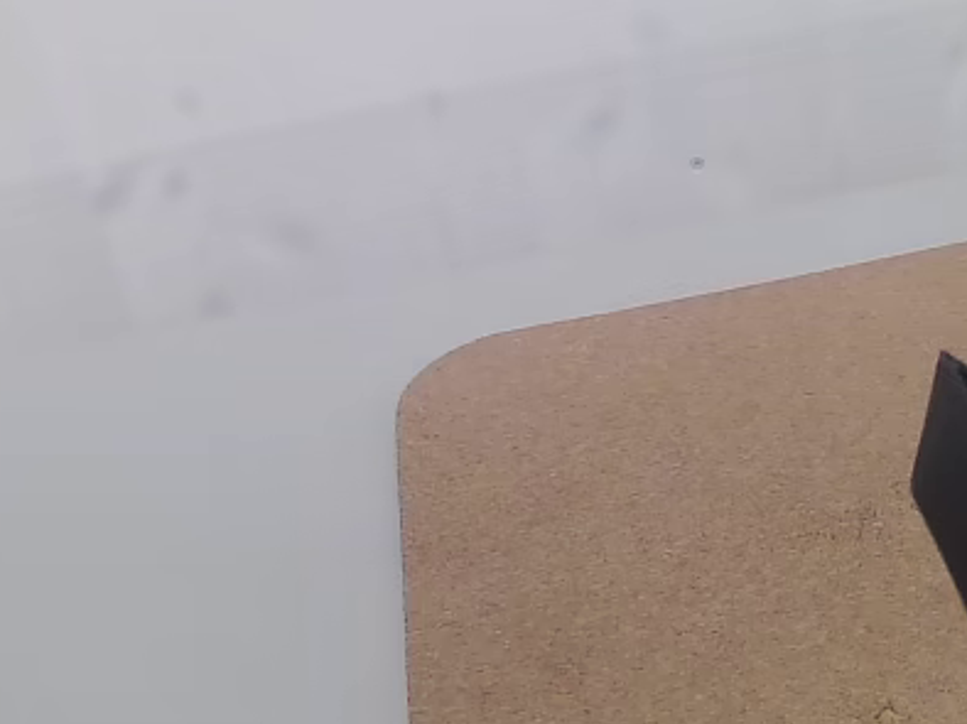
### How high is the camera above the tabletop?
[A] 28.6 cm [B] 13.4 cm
[A] 28.6 cm

